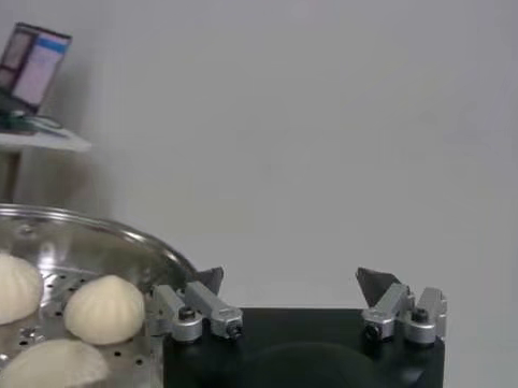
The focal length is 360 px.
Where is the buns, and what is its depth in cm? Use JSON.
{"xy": [103, 307], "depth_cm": 34.2}
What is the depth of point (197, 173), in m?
0.72
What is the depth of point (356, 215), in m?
0.50
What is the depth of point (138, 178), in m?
0.86
